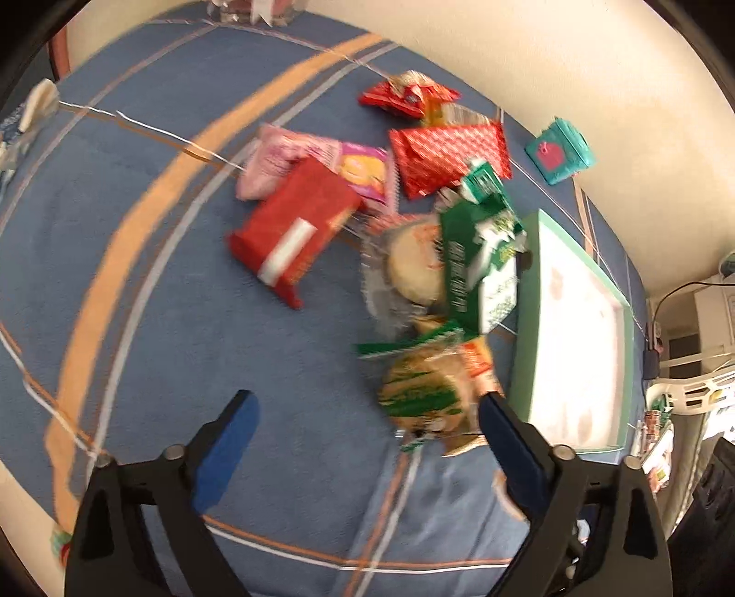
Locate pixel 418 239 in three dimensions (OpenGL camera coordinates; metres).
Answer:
(0.030, 0.043, -0.154)

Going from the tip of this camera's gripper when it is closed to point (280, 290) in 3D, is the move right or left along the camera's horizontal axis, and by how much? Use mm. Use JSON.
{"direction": "left", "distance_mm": 47}

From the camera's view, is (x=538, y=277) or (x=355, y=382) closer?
(x=355, y=382)

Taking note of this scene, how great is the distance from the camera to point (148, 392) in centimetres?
12.0

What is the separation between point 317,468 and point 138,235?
0.604 feet

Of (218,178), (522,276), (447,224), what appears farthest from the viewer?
(522,276)

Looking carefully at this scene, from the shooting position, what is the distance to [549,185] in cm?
31.5

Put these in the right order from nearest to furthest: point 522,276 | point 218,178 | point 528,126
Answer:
point 218,178 < point 522,276 < point 528,126

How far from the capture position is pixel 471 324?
0.485 ft

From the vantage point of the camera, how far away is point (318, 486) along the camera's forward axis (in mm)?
145

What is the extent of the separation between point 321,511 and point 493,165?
305 millimetres

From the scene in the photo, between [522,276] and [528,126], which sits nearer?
[522,276]

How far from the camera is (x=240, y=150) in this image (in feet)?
0.546

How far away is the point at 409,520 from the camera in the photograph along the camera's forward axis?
15.8 centimetres

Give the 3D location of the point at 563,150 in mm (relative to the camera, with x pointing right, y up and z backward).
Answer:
(271, 226, -265)

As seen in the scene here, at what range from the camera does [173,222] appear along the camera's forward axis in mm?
142

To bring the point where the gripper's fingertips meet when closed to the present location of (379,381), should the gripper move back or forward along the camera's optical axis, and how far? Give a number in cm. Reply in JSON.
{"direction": "forward", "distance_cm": 4.2}

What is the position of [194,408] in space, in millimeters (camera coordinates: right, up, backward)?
(-95, -52, -130)

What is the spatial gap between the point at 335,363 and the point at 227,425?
9.1 centimetres

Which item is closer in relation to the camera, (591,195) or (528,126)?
(528,126)

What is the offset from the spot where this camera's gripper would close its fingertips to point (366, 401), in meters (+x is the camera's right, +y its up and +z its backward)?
(0.000, -0.018, -0.036)

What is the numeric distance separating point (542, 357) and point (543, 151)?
29.4 cm

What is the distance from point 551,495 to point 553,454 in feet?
0.054

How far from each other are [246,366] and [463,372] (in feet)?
0.394

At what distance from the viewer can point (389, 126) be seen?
0.221 metres

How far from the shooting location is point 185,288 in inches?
5.50

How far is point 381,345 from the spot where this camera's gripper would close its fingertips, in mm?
36
